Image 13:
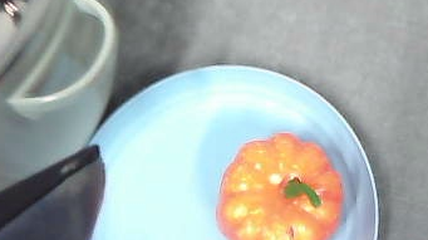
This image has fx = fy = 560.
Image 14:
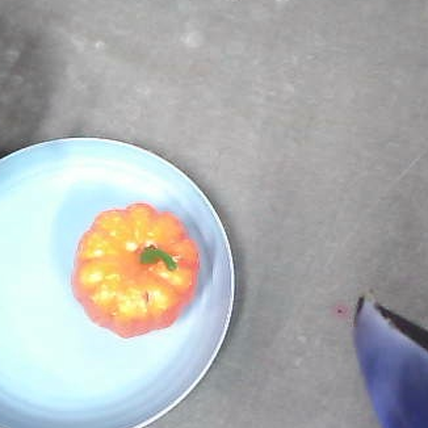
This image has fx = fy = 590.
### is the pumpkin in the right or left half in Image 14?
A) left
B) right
A)

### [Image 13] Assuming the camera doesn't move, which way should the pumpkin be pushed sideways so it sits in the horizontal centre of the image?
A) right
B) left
B)

